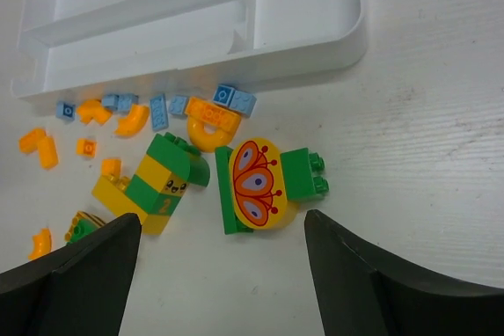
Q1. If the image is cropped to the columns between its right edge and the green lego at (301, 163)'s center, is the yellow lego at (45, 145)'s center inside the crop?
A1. No

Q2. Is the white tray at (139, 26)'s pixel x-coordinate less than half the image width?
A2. Yes

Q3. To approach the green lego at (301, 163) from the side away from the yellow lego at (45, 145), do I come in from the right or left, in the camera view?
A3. Right

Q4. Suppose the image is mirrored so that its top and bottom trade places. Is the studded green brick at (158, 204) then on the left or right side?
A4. Left

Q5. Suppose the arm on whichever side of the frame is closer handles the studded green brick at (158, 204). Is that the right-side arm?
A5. No

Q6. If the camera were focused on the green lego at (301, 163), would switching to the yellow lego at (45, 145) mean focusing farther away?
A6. Yes

